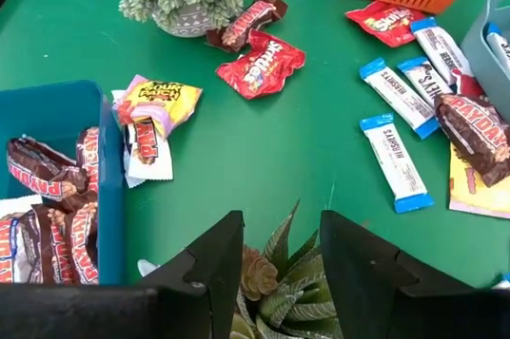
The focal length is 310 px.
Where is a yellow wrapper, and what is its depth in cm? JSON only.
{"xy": [160, 101], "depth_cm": 27.5}
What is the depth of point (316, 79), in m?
0.327
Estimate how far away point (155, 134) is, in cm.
27.7
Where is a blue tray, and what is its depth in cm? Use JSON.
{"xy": [48, 112], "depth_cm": 26.8}
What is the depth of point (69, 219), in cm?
25.3
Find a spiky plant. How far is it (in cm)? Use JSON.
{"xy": [284, 302], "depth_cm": 14.8}
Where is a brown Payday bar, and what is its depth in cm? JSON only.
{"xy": [473, 125], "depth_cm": 27.0}
